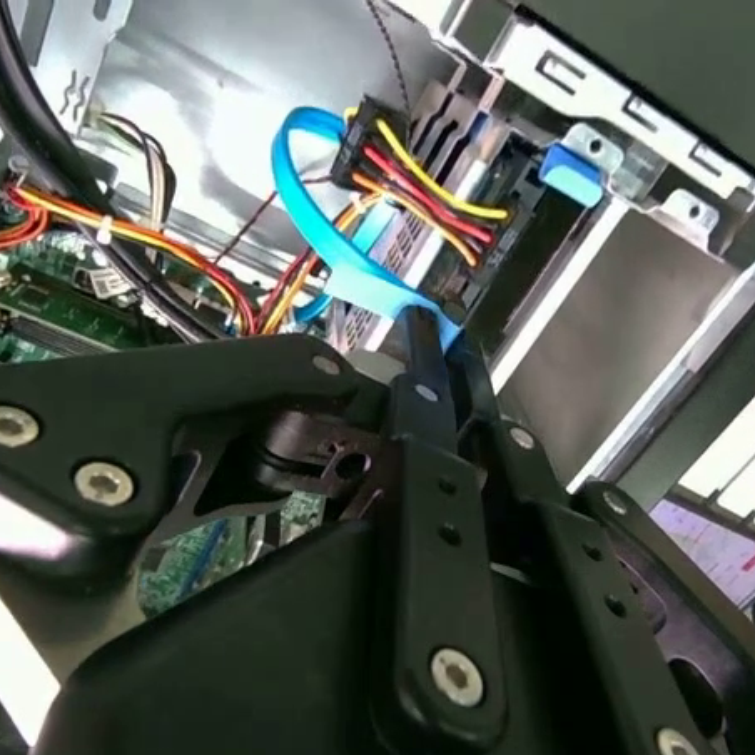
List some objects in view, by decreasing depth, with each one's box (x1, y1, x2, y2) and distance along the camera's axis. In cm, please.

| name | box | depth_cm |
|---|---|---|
| multicolored power cable | [10, 187, 256, 334] | 22.6 |
| black power connector | [331, 97, 409, 192] | 17.2 |

